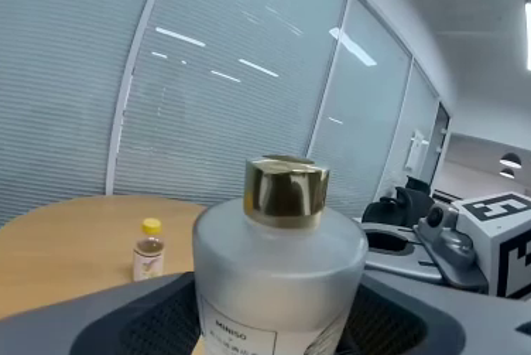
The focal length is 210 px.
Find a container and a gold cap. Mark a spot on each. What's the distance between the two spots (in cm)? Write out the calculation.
Container: pixel (277, 259), depth ≈ 5.6 cm
Gold cap: pixel (283, 188), depth ≈ 5.8 cm
Difference across the image ≈ 2.0 cm
Depth difference = 5.8 − 5.6 = 0.2 cm
Distance = √(difference across the image² + depth difference²) = √(2.0² + 0.2²) = 2.0 cm
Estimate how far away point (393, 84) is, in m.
1.757
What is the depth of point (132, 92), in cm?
78.4
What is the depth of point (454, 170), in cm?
370.6
